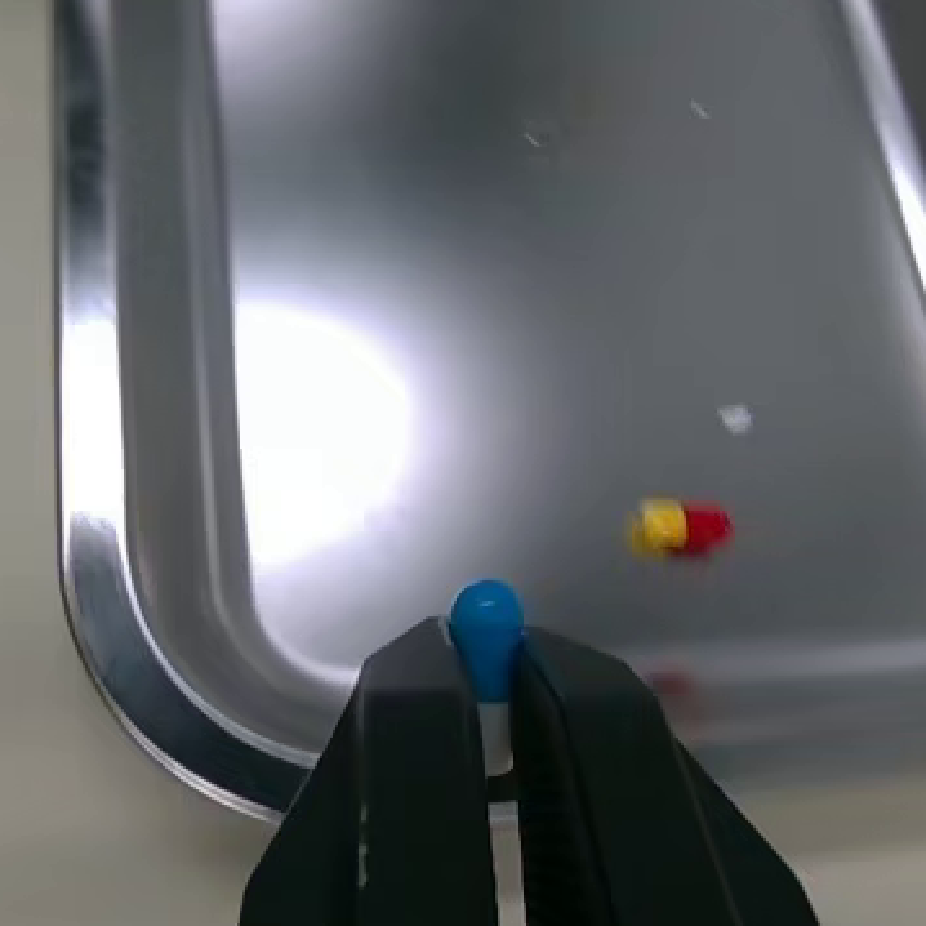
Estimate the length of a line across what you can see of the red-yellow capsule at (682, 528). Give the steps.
Physical size ≈ 1.9 cm
Edges: (630, 528), (731, 528)
Size in the image = 731 - 630 = 101 px
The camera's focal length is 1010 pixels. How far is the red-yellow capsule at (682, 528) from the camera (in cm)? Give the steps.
Depth = focal length × physical size / size in the image = 1010 × 1.9 / 101 = 19.0 cm
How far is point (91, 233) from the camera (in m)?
0.175
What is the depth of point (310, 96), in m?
0.216
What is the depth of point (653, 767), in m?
0.071
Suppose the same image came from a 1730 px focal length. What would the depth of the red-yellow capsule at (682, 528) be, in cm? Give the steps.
Depth = focal length × physical size / size in the image = 1730 × 1.9 / 101 = 32.5 cm
